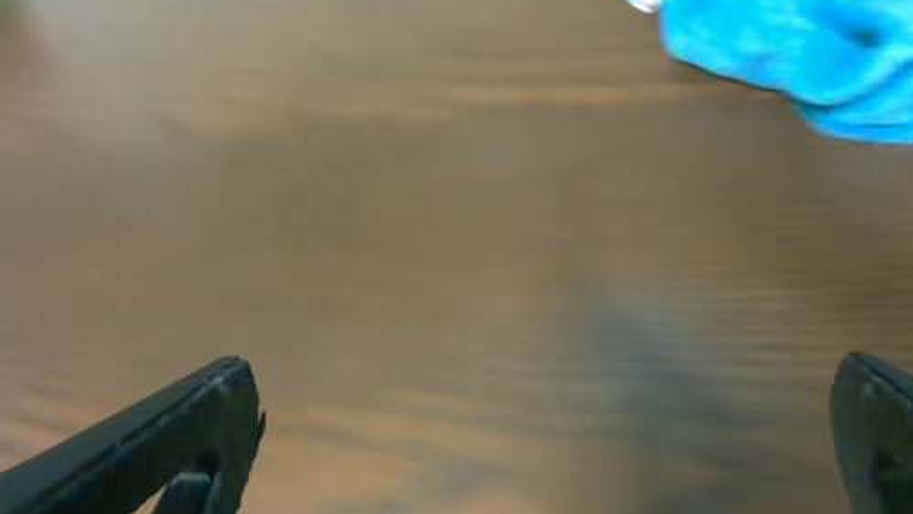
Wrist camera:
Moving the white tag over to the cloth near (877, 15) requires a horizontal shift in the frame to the right.
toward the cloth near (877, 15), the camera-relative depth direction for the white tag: closer
